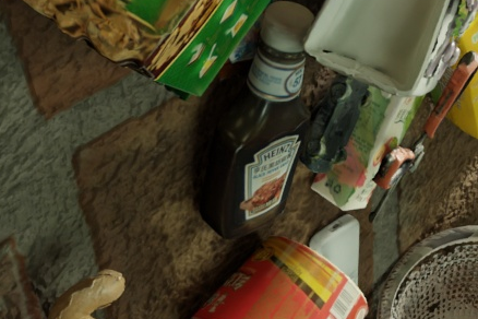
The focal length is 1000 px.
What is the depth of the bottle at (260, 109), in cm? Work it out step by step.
Edges: (294, 2), (230, 238)
True span: about 18.2 cm
Span in the image = sqrt((294 - 230)^2 + (238 - 2)^2) = 245 px
Distance = focal length * true span / span in the image = 1000 * 18.2 / 245 = 74.3 cm
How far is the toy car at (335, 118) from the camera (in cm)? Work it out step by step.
Edges: (352, 78), (311, 171)
True span: about 8.6 cm
Span in the image = sqrt((352 - 311)^2 + (171 - 78)^2) = 102 px
Distance = focal length * true span / span in the image = 1000 * 8.6 / 102 = 84.3 cm
